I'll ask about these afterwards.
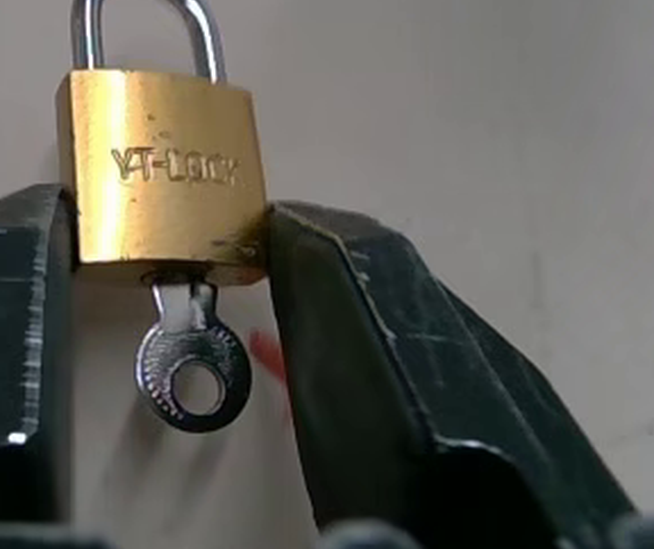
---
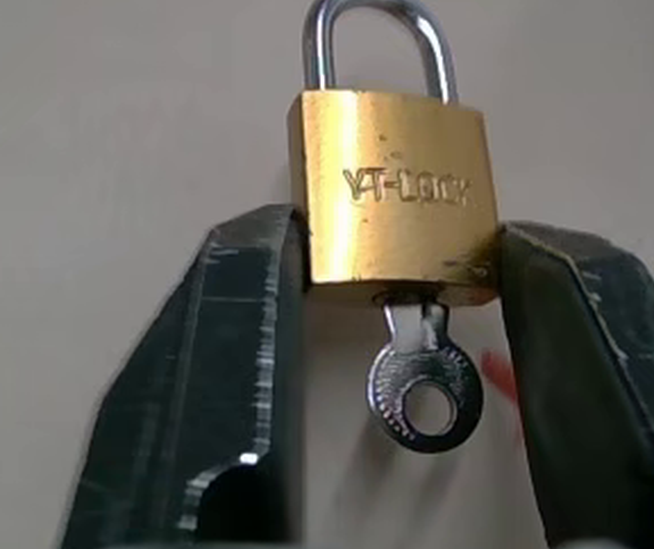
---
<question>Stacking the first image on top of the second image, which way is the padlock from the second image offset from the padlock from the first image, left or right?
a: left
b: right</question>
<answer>b</answer>
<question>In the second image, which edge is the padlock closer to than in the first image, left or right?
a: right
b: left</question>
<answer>a</answer>
